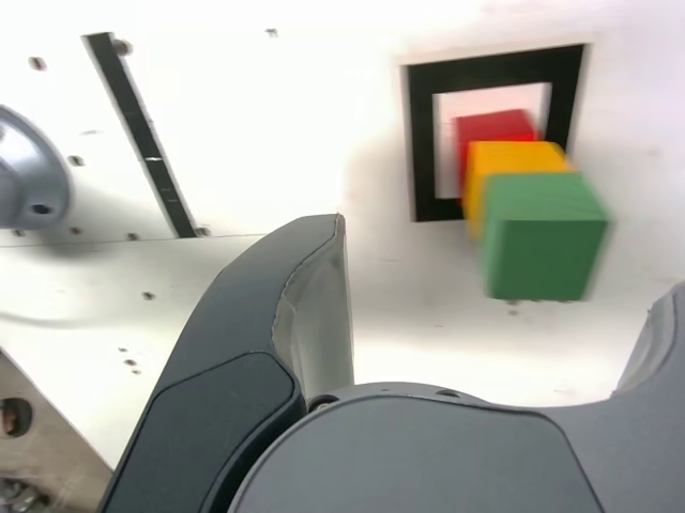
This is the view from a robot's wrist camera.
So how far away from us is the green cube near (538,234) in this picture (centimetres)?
15.6cm
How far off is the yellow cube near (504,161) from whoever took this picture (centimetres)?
19.4cm
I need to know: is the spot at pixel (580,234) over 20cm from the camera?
No
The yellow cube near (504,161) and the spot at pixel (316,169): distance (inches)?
5.2in
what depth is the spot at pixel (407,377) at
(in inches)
16.1in
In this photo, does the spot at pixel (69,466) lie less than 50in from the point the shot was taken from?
No
